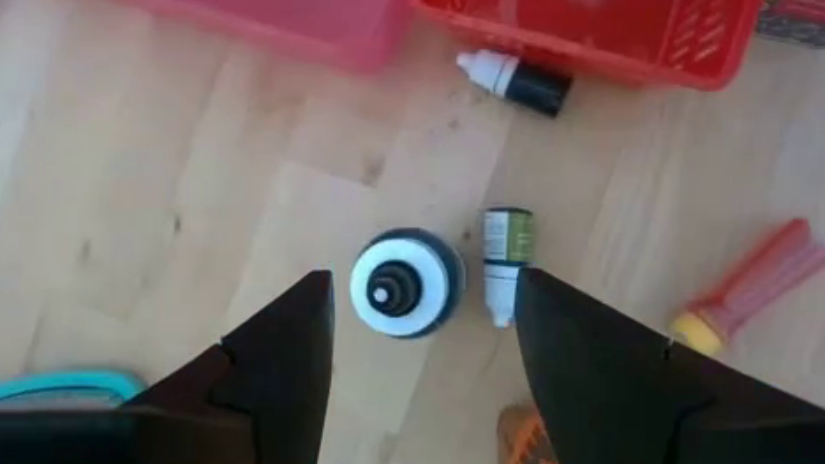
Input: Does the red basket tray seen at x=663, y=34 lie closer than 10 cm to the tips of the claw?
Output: No
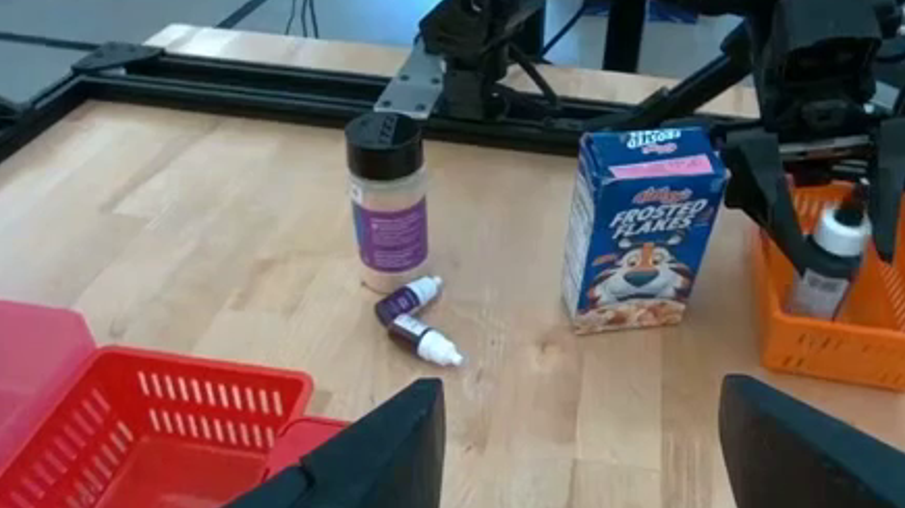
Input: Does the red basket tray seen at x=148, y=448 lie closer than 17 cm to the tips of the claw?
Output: No
